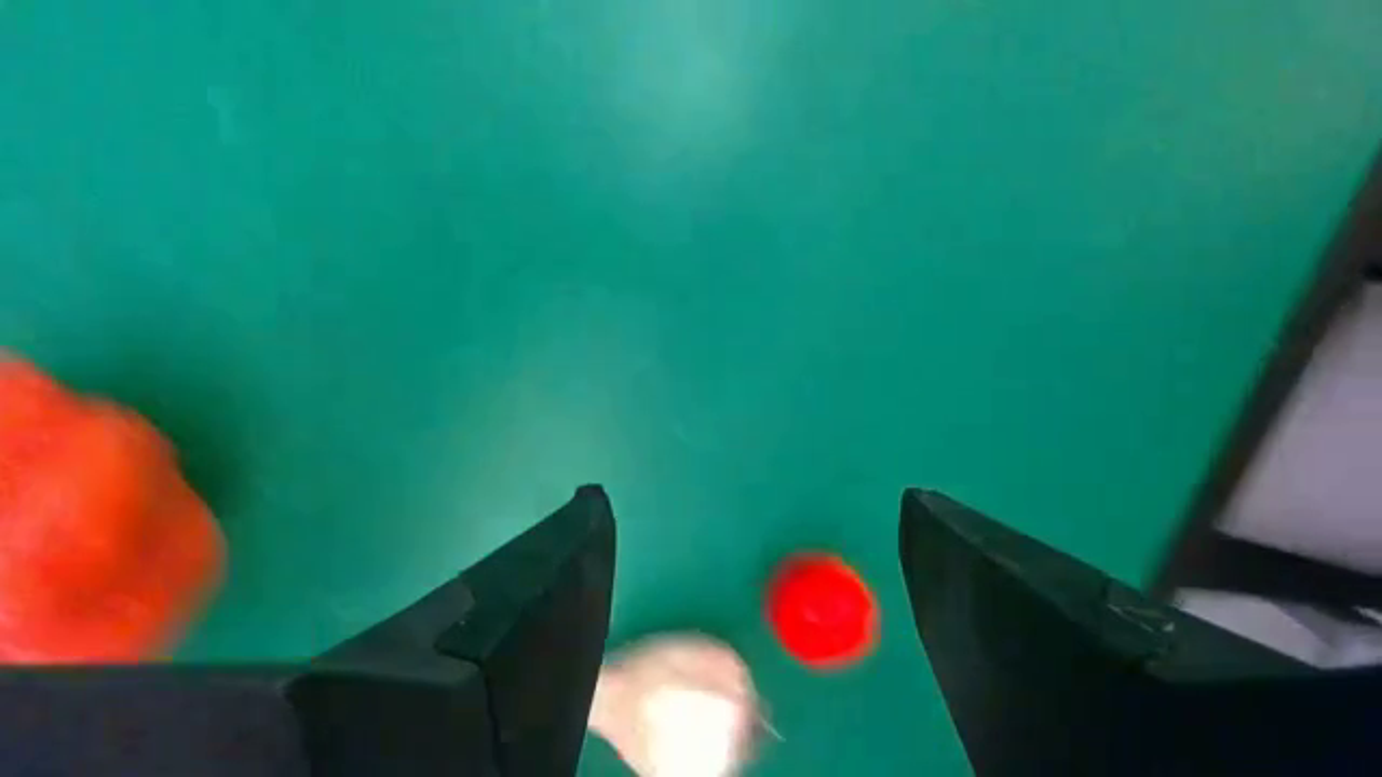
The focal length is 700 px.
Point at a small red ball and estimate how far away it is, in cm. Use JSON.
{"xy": [821, 609], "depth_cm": 20.9}
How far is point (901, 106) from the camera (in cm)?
19.3
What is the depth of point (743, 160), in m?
0.190
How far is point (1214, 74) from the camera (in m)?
0.206
